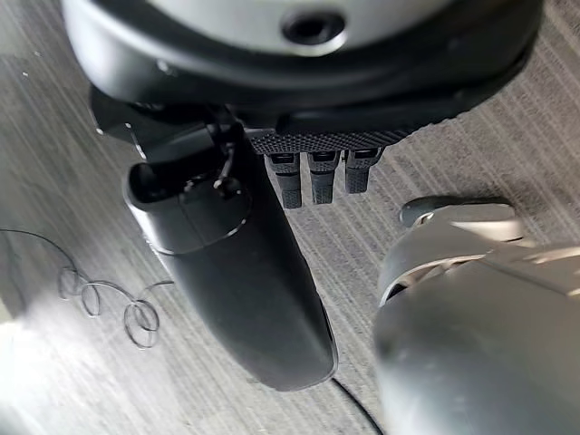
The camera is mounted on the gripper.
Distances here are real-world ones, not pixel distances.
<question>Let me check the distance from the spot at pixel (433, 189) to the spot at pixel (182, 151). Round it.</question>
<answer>The distance of the spot at pixel (433, 189) from the spot at pixel (182, 151) is about 0.60 meters.</answer>
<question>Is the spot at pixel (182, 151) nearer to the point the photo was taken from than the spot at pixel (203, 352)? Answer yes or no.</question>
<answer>Yes</answer>
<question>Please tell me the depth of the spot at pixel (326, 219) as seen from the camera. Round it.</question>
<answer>Relative to the camera, the spot at pixel (326, 219) sits at a depth of 0.64 meters.</answer>
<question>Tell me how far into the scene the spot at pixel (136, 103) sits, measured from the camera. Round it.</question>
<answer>The distance from the camera to the spot at pixel (136, 103) is 0.05 meters.</answer>
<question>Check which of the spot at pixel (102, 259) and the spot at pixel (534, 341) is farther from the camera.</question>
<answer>For the spot at pixel (102, 259) versus the spot at pixel (534, 341), the deeper object is the spot at pixel (102, 259).</answer>
